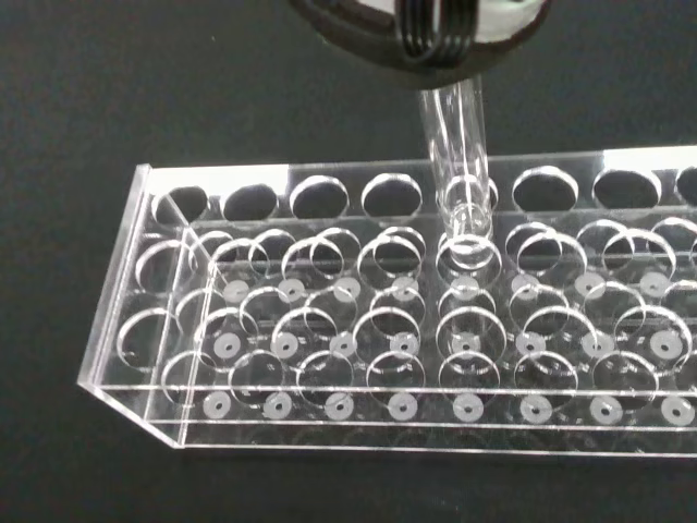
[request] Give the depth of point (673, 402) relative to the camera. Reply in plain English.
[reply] The camera depth at point (673, 402) is 23.5 cm.
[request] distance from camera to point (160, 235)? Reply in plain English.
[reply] In camera coordinates, point (160, 235) has a depth of 22.9 cm.
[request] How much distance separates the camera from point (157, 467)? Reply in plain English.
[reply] By my estimate, point (157, 467) is 25.4 cm from the camera.
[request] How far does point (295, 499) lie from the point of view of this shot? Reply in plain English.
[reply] Along the camera's viewing axis, point (295, 499) is 24.1 cm out.
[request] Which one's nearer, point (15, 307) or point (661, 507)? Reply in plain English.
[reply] From the camera's viewpoint, the closer of point (15, 307) and point (661, 507) is point (661, 507).
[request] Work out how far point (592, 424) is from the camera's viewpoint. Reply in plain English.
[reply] By my estimate, point (592, 424) is 23.6 cm from the camera.
